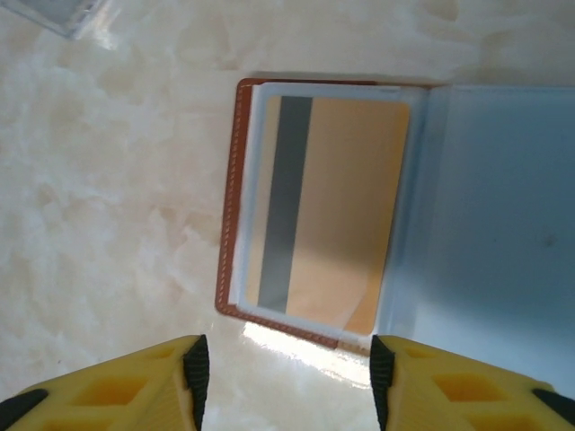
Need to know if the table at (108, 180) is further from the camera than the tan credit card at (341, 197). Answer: yep
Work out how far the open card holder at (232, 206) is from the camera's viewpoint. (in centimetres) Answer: approximately 15.3 cm
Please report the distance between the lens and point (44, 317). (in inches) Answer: approximately 8.7 in
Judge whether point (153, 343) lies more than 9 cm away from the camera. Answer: yep
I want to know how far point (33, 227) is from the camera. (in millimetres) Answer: approximately 219 mm
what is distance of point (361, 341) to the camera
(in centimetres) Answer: approximately 13.2 cm
